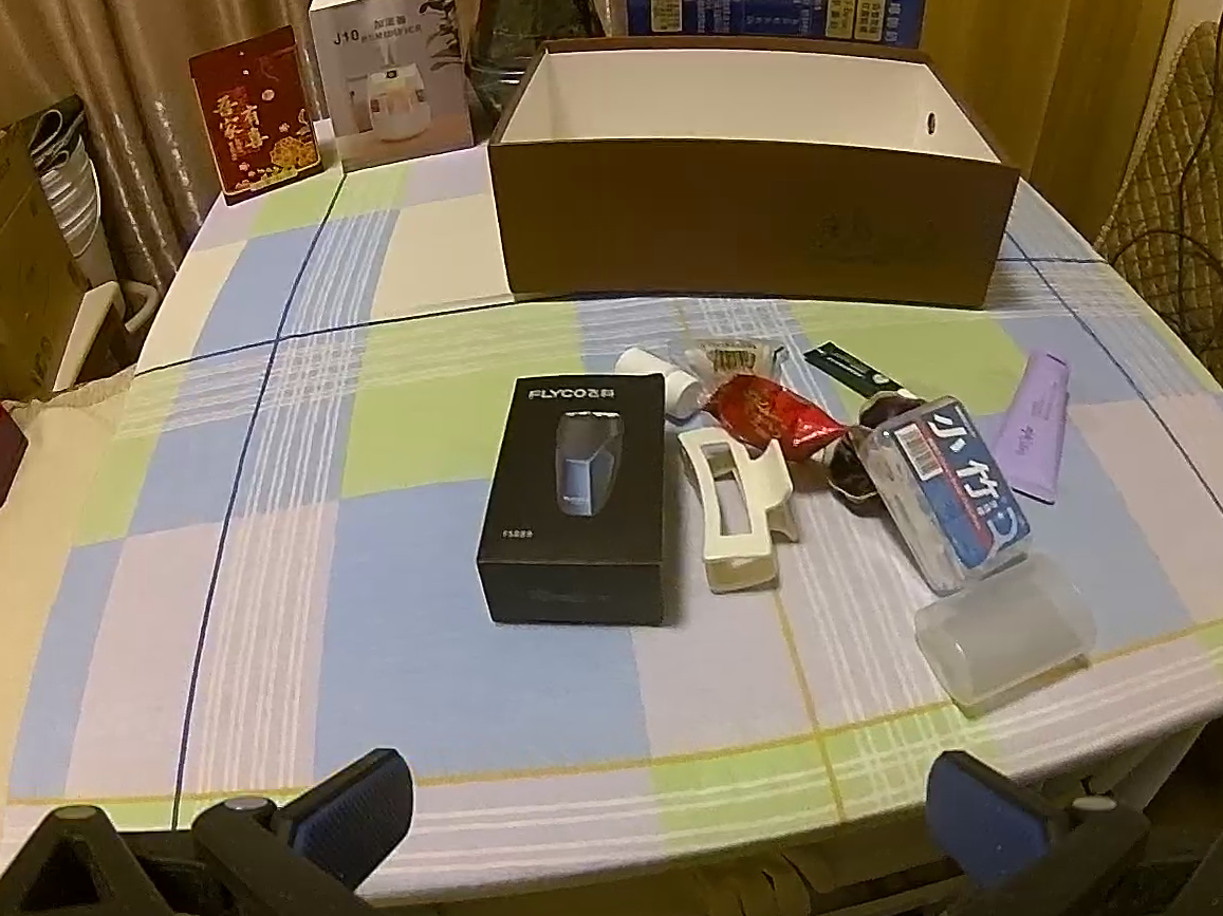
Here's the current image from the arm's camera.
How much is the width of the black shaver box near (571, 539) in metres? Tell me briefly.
About 0.08 metres across.
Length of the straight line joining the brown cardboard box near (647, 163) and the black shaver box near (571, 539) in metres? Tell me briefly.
About 0.25 metres, straight-line.
